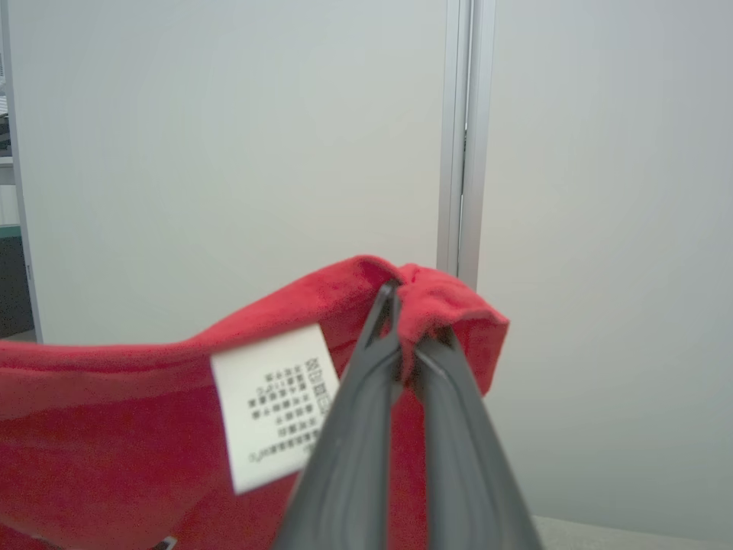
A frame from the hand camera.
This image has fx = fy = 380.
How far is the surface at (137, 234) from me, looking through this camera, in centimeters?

85.4 centimeters

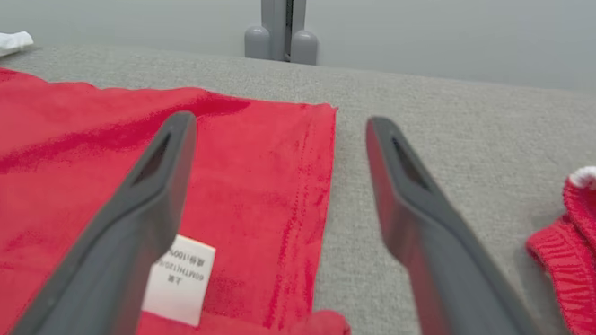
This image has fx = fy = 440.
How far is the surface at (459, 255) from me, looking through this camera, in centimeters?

7.3 centimeters

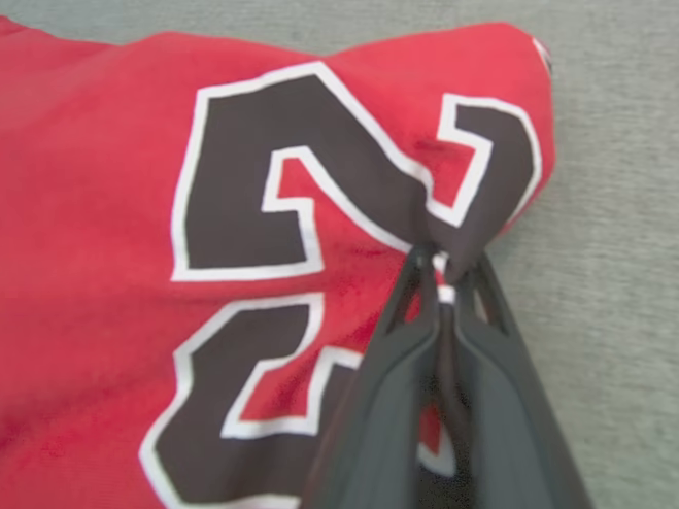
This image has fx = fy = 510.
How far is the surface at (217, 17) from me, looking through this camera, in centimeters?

18.8 centimeters

